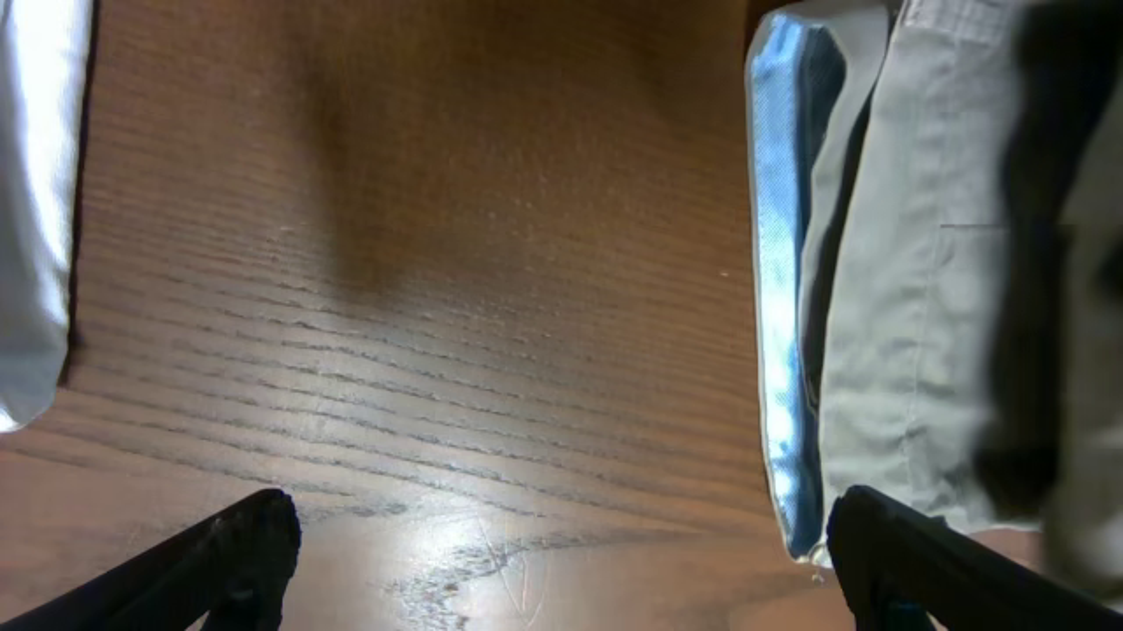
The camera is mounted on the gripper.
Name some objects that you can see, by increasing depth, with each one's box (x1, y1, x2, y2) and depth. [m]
white cloth: [0, 0, 93, 431], 0.139 m
white cloth: [819, 0, 1021, 531], 0.217 m

